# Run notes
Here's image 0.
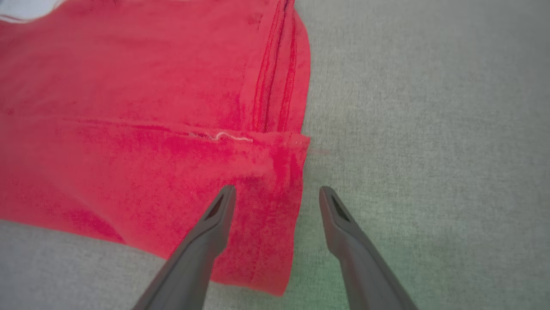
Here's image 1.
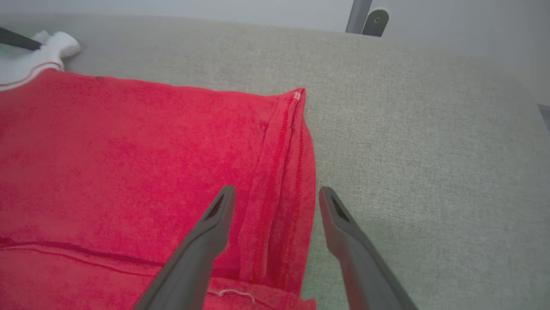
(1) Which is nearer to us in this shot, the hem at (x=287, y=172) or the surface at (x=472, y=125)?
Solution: the hem at (x=287, y=172)
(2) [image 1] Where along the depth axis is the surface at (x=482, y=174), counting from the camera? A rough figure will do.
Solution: 179 millimeters
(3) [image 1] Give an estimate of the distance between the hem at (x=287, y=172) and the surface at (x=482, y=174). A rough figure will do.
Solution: 172 millimeters
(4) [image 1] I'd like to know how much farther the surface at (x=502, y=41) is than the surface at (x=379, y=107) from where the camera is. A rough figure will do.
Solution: 244 millimeters
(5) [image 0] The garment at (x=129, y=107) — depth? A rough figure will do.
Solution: 165 millimeters
